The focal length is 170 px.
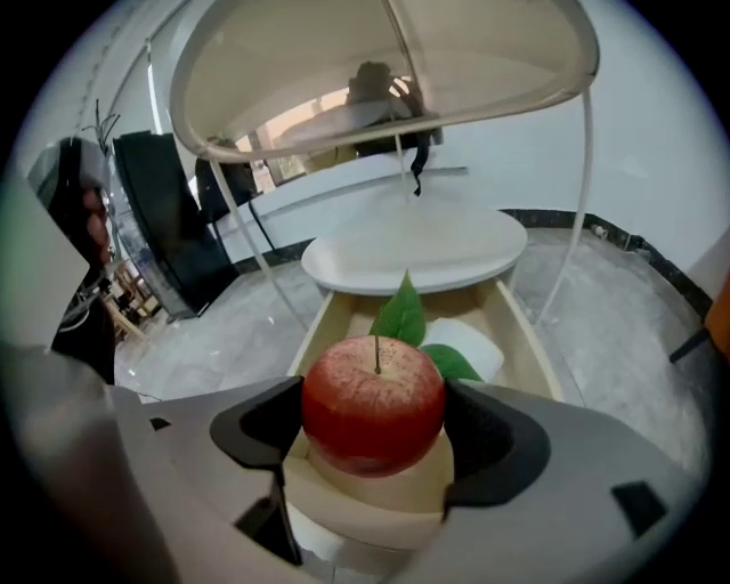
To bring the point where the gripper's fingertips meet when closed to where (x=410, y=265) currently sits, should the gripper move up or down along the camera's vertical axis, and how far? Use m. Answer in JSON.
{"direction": "up", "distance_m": 0.088}

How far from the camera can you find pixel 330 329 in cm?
23.7

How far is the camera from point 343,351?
0.262 ft

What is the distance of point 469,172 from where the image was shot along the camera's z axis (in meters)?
0.584

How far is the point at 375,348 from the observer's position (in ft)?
0.261

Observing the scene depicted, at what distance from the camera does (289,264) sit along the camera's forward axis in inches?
36.76

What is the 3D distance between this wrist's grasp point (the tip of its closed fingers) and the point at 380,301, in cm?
22.5

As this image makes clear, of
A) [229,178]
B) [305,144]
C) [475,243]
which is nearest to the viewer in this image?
[475,243]

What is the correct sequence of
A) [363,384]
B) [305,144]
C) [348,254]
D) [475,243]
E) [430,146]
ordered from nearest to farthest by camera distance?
[363,384] < [475,243] < [348,254] < [305,144] < [430,146]

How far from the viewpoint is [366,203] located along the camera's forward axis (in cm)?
72.2

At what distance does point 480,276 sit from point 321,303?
0.476 metres

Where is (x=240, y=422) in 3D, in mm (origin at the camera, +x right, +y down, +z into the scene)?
(-42, 42, 40)

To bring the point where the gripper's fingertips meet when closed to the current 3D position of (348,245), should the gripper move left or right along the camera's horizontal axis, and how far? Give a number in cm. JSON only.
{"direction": "left", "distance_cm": 3.4}

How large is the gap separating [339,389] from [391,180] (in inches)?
31.18

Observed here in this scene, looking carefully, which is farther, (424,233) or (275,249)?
(275,249)

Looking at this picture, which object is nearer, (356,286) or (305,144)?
(356,286)

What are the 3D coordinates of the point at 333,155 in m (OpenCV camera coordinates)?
(-0.158, -0.604, 0.627)

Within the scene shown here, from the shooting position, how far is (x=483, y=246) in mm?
208

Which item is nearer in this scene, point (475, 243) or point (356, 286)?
point (356, 286)

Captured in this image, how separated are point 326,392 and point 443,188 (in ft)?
2.739

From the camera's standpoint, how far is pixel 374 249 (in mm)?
281

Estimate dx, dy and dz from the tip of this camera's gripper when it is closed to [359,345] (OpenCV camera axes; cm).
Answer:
(0.2, -2.8, -2.4)

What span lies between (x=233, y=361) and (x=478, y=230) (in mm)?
693

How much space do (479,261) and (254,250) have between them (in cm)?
35.2

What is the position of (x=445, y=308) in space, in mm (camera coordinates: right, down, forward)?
(127, 25, 276)

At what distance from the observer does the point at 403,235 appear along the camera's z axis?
1.019 feet

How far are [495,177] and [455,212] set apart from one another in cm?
49.5
